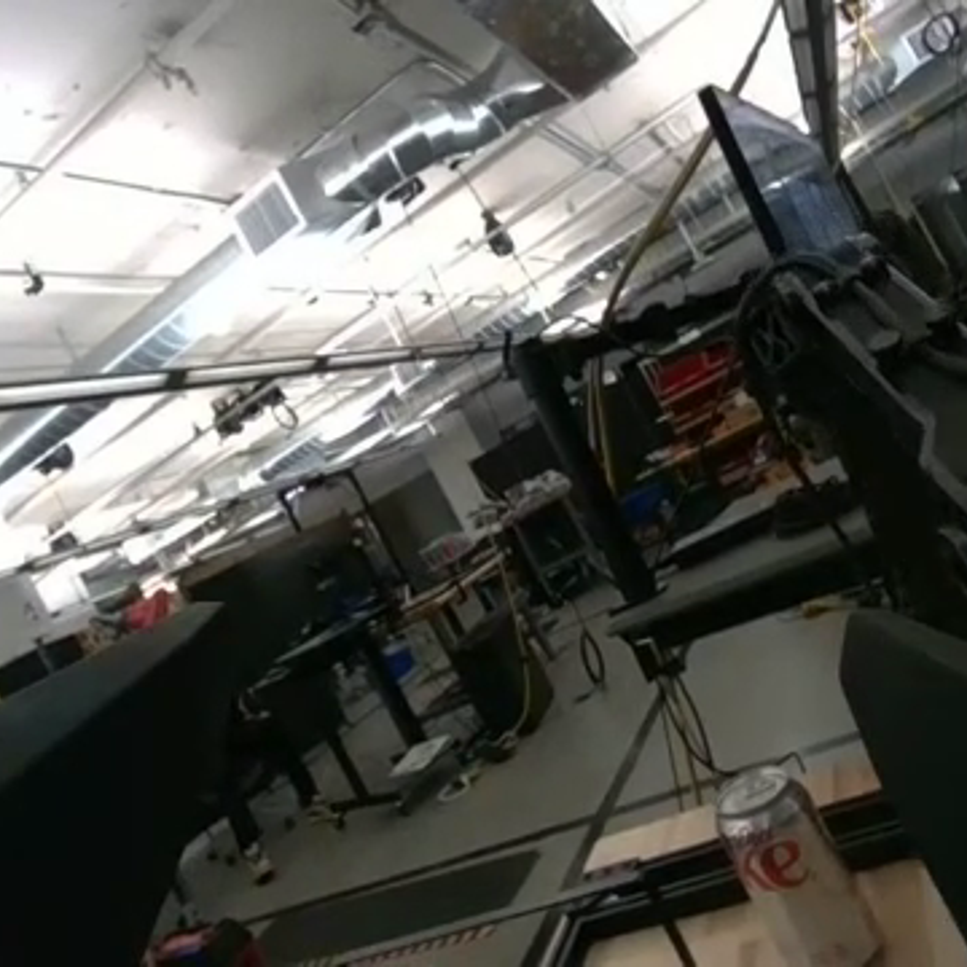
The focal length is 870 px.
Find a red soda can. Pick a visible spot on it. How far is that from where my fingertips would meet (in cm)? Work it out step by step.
Where the fingertips would meet: pixel (542, 644), depth ≈ 11.0 cm
Red soda can: pixel (796, 882), depth ≈ 54.2 cm
Forward = object depth − fingertip depth = 54.2 − 11.0 = 43.2 cm
Right of the fingertips ≈ 20.0 cm
Down from the fingertips ≈ 22.6 cm
Total distance = √(forward² + right² + down²) = √(43.2² + 20.0² + 22.6²) = 52.7 cm
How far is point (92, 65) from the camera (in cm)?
286.0
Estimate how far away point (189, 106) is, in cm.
327.2
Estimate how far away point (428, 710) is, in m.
4.921
